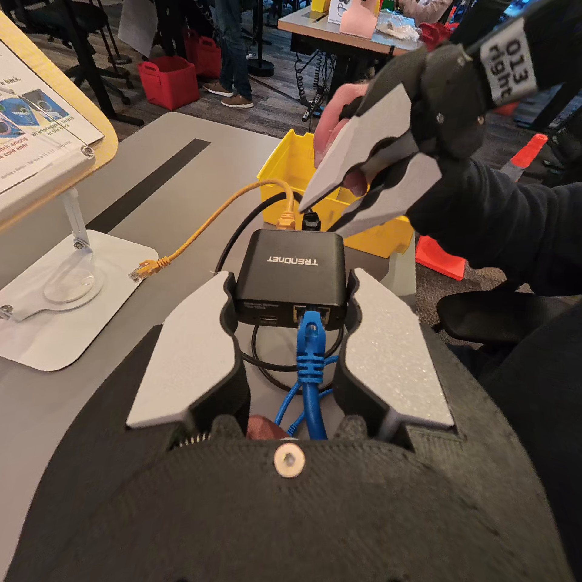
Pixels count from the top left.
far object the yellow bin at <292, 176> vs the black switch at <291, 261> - the yellow bin
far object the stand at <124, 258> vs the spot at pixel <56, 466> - the stand at <124, 258>
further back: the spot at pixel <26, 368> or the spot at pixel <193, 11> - the spot at pixel <193, 11>
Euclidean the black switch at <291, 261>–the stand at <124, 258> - 41.2 cm
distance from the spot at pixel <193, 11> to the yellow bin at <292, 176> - 323.1 cm
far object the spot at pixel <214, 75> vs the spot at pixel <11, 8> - the spot at pixel <214, 75>
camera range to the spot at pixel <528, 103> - 350.4 cm
